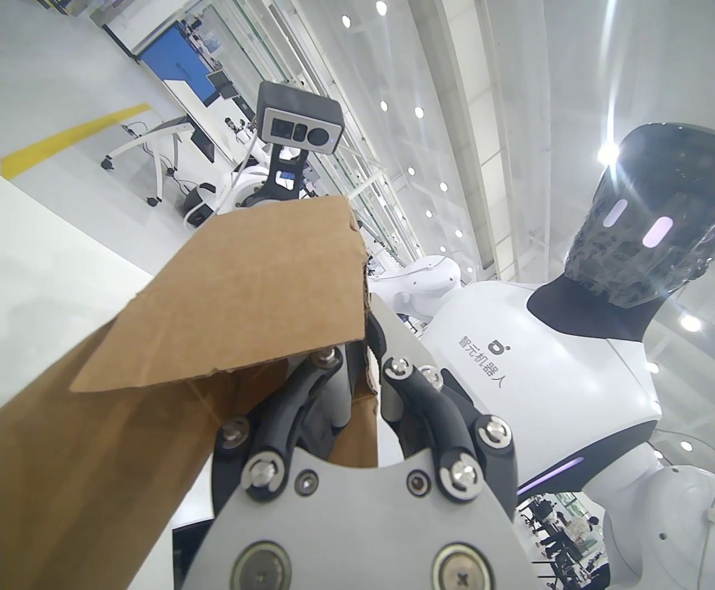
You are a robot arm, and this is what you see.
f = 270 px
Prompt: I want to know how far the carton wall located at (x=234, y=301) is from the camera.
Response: About 8.4 cm

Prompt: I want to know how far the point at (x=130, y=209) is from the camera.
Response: About 178.0 cm

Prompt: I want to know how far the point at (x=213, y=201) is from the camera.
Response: About 233.2 cm

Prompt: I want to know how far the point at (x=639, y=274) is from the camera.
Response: About 29.3 cm

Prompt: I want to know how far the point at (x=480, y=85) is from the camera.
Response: About 373.6 cm

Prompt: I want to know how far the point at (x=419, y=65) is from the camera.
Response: About 407.8 cm

